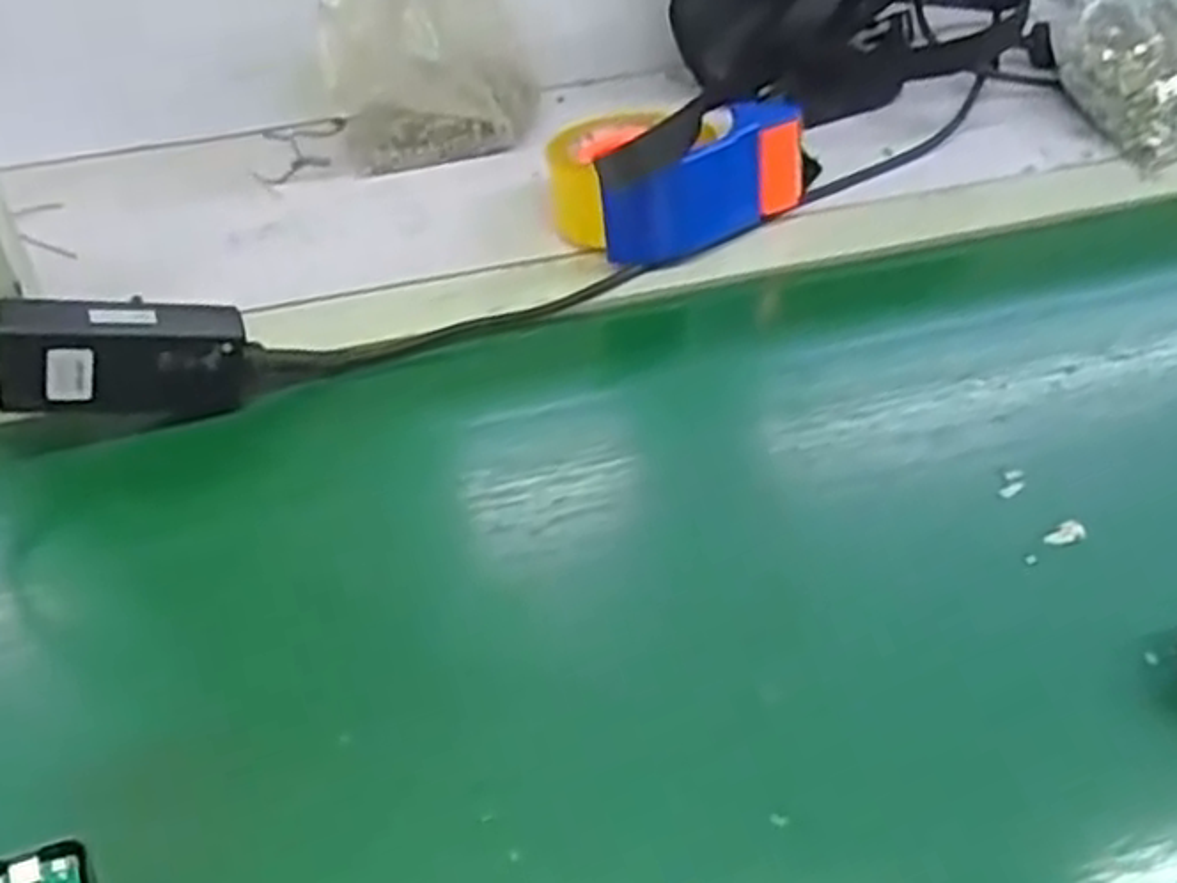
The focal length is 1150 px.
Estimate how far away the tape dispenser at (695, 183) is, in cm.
72.4
